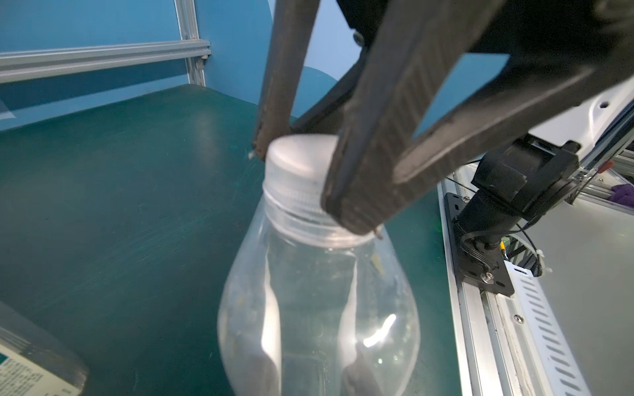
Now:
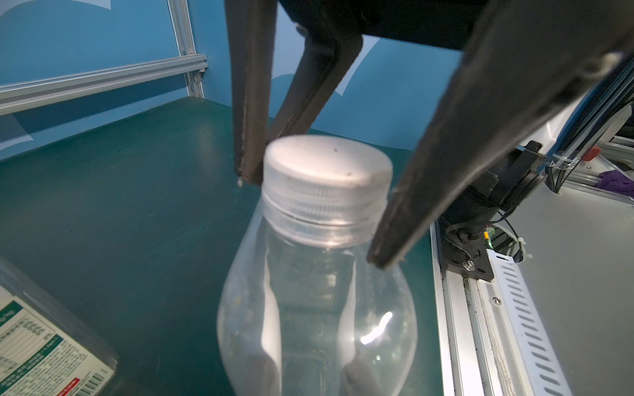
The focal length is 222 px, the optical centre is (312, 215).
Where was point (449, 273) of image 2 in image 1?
[465, 285]
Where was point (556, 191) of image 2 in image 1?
[570, 202]
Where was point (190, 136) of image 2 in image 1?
[188, 124]
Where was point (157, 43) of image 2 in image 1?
[157, 24]
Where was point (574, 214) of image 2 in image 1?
[589, 227]
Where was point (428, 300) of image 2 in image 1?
[443, 314]
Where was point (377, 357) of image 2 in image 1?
moved
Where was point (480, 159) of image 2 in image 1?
moved
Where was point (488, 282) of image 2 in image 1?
[508, 297]
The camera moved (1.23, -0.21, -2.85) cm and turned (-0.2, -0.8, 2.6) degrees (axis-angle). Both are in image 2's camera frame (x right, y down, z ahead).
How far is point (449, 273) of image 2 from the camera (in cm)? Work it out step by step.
In image 1: (465, 285)
Lens distortion: small
Corrected for the turn = (465, 285) rotated by (0.2, 0.8, -2.6) degrees = (472, 278)
Shift in x = 472 − 449 = 23 px
Pixels from centre = 472 − 312 = 160 px
Depth = (focal length × move right − pixels from centre × move ahead) ÷ shift = (222 × 1.23 − 160 × (-2.85)) ÷ 23 = (273.06 − (-456)) ÷ 23 = 729.06 ÷ 23 = 31.7 cm
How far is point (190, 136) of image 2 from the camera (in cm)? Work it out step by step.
In image 1: (188, 124)
Lens distortion: small
Corrected for the turn = (188, 124) rotated by (0.2, 0.8, -2.6) degrees = (188, 129)
Shift in y = 129 − 136 = -7 px, too small to triangulate
Depth ≈ 47.9 cm
